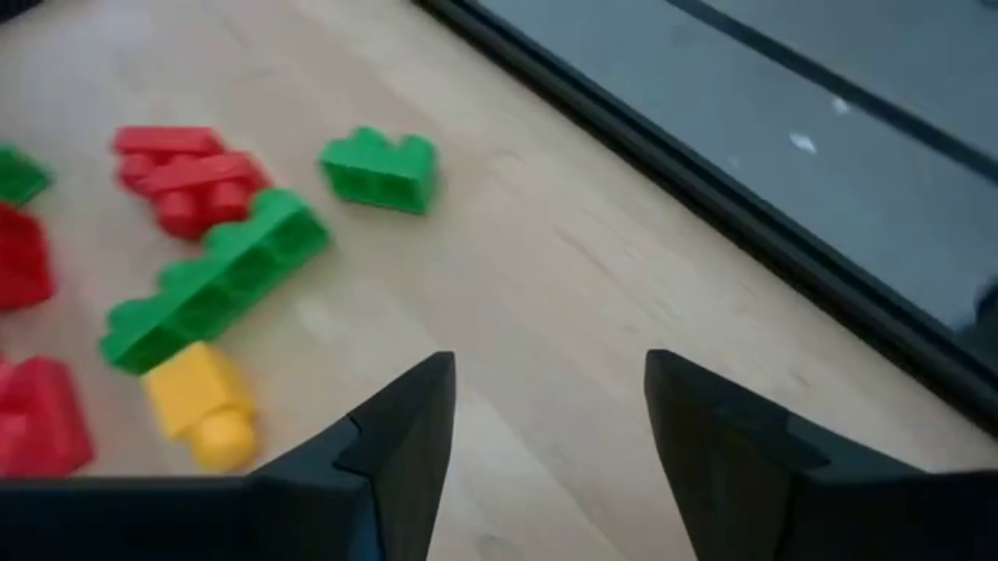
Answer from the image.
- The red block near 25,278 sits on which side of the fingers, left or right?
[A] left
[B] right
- A
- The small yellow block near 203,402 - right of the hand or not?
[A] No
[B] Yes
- A
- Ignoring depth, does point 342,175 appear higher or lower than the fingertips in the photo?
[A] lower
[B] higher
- B
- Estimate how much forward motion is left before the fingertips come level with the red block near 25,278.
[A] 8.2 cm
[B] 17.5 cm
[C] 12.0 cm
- B
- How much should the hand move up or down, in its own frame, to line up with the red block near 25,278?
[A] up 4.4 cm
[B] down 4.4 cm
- B
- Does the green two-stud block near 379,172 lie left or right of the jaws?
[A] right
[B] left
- B
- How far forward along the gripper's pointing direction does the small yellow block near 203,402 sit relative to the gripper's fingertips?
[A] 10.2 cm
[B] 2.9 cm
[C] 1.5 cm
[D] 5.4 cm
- A
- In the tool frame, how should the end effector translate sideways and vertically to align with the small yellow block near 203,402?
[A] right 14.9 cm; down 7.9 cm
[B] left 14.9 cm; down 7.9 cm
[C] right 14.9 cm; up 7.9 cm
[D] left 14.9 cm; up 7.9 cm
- B
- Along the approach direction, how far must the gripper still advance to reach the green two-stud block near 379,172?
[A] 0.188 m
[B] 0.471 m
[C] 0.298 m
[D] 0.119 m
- A
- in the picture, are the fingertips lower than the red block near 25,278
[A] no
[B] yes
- B
